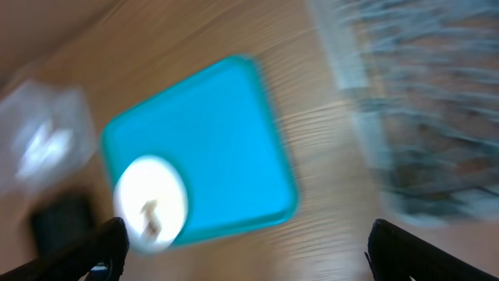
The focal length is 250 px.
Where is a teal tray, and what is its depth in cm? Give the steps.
Position in the image: (203, 125)
Edges: (172, 86), (220, 236)
Span in the image = √((220 - 172)² + (236 - 86)²) = 157 px
Real span ≈ 31.0 cm
Depth = focal length · real span / span in the image = 250 · 31.0 / 157 = 49.4 cm
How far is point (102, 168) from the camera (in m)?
0.62
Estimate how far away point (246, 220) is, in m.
0.47
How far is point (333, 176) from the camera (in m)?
0.40
